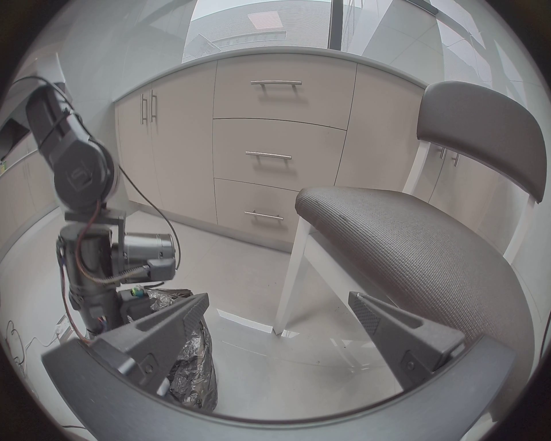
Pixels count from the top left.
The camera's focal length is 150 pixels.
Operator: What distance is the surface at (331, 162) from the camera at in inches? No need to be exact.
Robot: Its depth is about 17 in.
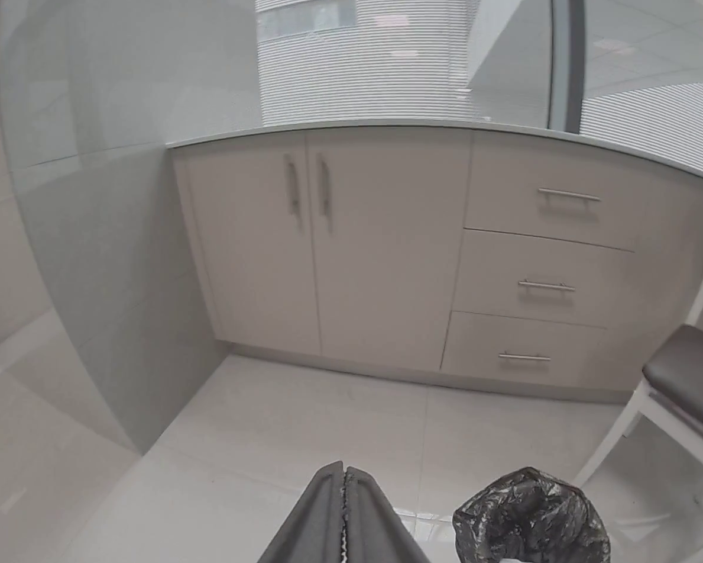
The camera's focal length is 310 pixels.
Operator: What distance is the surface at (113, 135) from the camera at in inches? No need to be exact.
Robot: Its depth is about 23 in.
